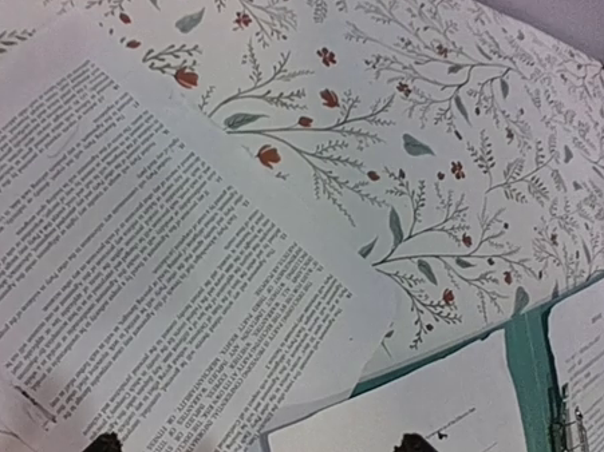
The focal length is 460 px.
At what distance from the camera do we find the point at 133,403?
21.0 centimetres

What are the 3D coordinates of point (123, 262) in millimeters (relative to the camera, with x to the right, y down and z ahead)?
(-94, 20, 229)

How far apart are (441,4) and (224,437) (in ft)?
1.51

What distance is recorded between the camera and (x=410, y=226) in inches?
12.81

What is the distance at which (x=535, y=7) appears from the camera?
518mm

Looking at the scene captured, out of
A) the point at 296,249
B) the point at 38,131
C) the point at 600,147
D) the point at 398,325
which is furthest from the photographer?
the point at 600,147

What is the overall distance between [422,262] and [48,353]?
24.8cm

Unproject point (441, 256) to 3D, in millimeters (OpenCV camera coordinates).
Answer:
(104, 22, 331)

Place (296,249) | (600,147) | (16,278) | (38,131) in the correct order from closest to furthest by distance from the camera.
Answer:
(16,278) → (38,131) → (296,249) → (600,147)

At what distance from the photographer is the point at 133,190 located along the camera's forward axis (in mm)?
241

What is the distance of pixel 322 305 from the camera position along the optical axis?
10.81 inches

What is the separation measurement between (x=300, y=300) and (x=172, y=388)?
0.09 m

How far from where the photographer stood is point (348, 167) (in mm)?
315

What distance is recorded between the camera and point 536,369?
34.8 centimetres

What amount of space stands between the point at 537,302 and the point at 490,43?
0.29m

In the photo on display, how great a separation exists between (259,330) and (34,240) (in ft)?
0.44

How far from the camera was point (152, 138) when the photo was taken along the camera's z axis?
25.4 cm

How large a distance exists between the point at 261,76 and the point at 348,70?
0.08 m

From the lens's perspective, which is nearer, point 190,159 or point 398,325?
point 190,159

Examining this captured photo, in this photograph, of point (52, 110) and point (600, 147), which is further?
point (600, 147)

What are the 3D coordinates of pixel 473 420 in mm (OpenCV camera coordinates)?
(128, 141, 299)

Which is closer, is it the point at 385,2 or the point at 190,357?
the point at 190,357

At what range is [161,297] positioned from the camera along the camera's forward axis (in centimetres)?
23.2
